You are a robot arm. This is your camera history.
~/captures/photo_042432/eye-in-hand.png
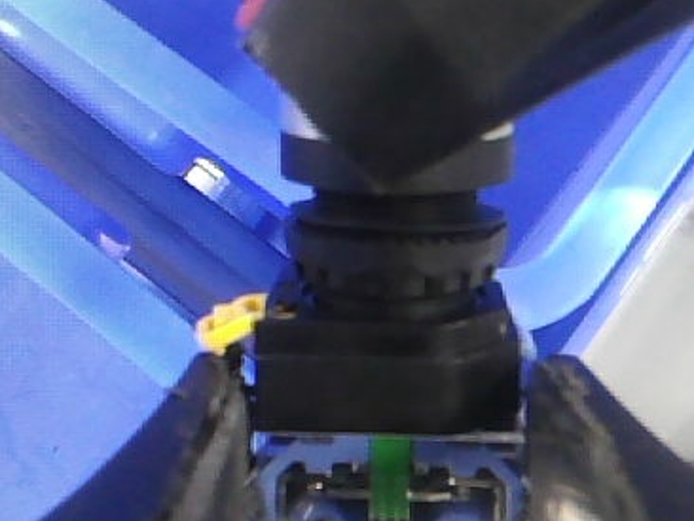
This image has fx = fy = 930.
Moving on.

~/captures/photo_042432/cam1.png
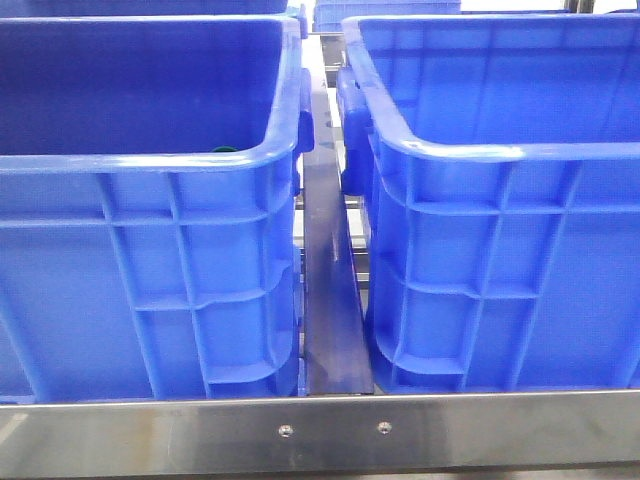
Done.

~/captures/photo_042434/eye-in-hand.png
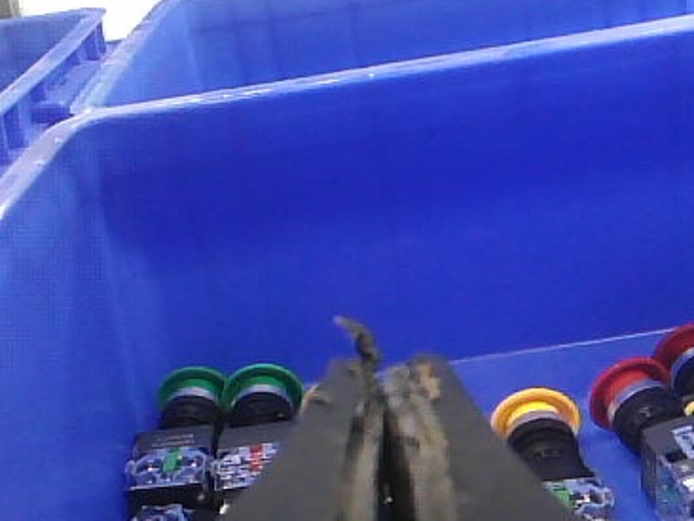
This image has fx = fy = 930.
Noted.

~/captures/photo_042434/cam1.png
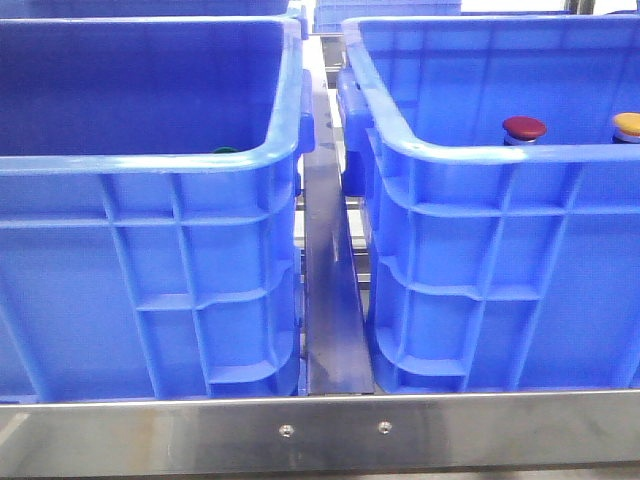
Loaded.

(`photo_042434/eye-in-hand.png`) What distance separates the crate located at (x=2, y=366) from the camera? Looking through the camera, the crate located at (x=2, y=366) is about 12.1 in away.
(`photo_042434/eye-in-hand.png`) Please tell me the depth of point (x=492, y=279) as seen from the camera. Along the camera's viewing axis, point (x=492, y=279) is 18.1 in out.
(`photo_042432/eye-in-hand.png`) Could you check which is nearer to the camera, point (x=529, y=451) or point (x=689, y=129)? Out of point (x=529, y=451) and point (x=689, y=129), closest to the camera is point (x=529, y=451).
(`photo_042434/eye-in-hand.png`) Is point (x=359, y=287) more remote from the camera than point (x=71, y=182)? Yes
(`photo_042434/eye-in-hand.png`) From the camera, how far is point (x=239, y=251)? From the look of it, point (x=239, y=251) is 17.6 in from the camera.
